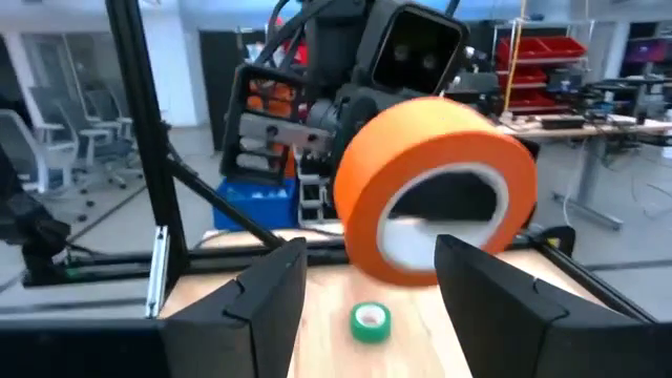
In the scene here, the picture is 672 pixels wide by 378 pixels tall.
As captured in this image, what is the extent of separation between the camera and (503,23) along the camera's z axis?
4661mm

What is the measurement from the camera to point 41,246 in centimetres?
61.3

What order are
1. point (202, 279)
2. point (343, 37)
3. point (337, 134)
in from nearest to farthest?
1. point (337, 134)
2. point (343, 37)
3. point (202, 279)

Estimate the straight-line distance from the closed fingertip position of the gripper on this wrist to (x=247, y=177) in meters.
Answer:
0.089

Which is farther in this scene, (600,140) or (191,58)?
(191,58)

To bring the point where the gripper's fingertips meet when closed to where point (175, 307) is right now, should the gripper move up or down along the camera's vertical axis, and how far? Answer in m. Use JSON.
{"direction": "down", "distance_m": 0.176}

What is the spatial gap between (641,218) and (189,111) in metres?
5.269

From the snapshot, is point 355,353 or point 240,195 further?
point 240,195

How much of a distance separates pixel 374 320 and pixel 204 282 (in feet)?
1.088

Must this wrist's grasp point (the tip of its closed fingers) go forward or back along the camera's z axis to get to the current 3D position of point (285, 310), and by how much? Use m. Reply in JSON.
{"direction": "back", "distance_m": 0.031}

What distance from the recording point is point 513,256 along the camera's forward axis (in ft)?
2.263

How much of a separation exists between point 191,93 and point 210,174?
1.681m

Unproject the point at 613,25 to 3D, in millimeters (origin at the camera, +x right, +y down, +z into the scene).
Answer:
(3621, -2179, 4425)

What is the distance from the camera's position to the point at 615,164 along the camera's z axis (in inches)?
166.88

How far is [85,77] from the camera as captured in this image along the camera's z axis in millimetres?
4116

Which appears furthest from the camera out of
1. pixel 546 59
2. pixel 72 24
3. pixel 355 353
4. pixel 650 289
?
pixel 546 59

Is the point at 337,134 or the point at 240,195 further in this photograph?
the point at 240,195

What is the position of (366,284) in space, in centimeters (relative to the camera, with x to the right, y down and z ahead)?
(5.3, 16.7, 61.6)

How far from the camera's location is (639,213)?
2.961 metres

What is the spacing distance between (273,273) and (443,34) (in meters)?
0.171

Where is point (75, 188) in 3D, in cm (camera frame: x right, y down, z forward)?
(-254.0, -3.2, 326.1)

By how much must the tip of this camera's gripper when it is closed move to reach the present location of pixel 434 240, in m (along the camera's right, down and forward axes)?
(0.025, 0.000, 0.017)

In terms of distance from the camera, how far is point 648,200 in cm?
324.4

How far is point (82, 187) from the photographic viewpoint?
130.76 inches

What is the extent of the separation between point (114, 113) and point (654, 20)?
701.3cm

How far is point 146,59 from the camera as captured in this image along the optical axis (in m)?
0.534

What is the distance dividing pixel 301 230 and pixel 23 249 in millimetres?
528
